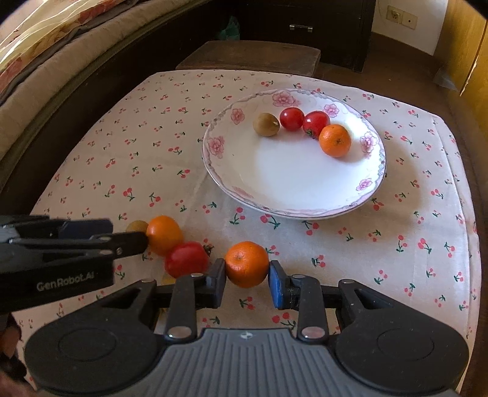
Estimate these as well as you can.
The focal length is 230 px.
* **width of the kiwi in scene:** 3.0 centimeters
* **the white flowered plate/the kiwi farther from lens:** the kiwi
* **the orange depth:** 20.7 centimeters
